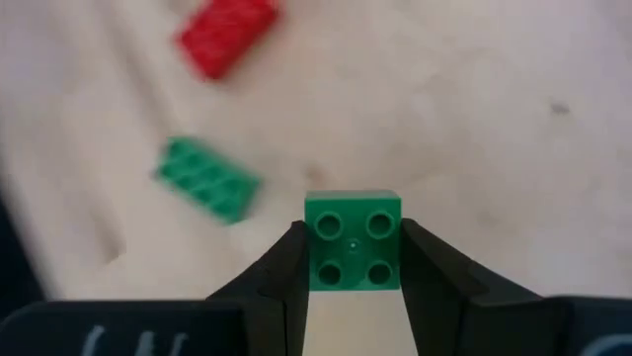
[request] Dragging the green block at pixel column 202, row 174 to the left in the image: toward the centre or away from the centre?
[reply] away from the centre
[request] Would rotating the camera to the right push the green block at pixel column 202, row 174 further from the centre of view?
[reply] yes
